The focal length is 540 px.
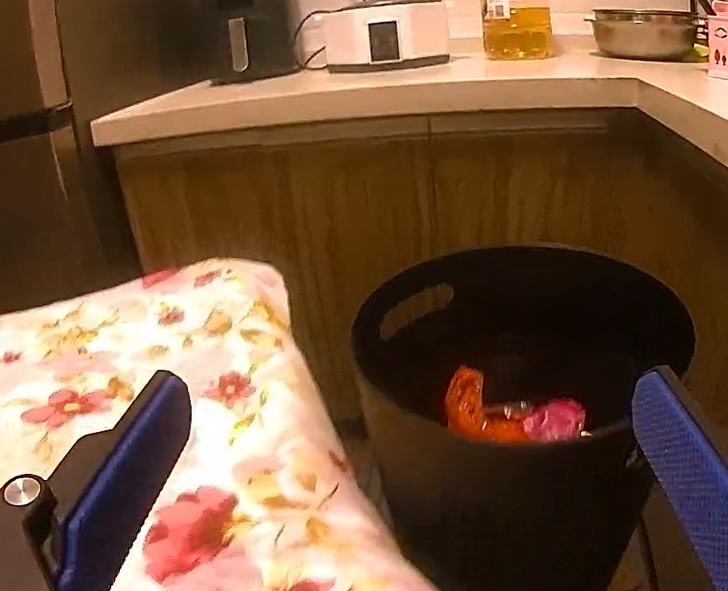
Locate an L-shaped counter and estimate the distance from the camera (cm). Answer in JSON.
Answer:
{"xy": [720, 113], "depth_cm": 44.8}

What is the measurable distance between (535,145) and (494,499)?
683 millimetres

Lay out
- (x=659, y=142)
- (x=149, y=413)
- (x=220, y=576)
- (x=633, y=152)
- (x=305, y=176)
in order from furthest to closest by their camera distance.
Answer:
(x=305, y=176) > (x=633, y=152) > (x=659, y=142) > (x=220, y=576) > (x=149, y=413)

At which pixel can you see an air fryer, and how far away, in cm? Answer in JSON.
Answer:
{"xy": [248, 17], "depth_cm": 106.5}

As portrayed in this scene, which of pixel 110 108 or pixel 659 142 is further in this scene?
pixel 110 108

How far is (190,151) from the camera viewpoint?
0.93m

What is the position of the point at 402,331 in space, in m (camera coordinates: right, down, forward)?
(0.030, 0.029, 0.424)

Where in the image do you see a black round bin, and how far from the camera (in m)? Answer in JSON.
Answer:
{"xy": [523, 384], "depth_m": 0.457}

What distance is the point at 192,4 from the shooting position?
1237 millimetres

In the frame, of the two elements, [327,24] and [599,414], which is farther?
[327,24]

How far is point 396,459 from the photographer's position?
299mm

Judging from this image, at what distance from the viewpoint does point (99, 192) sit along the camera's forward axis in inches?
37.79

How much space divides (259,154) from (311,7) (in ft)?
1.98

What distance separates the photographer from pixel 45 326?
1.781ft

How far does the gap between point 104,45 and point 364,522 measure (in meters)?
1.03

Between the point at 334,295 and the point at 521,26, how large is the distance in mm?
683

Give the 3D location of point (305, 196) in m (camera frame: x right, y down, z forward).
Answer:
(-0.102, -0.171, 0.928)

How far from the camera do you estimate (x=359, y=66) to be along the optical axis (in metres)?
1.03

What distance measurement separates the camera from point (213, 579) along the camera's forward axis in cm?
26.5

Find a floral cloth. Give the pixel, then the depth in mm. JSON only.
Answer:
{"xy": [204, 497], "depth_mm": 327}

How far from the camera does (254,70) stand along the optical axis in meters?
1.10
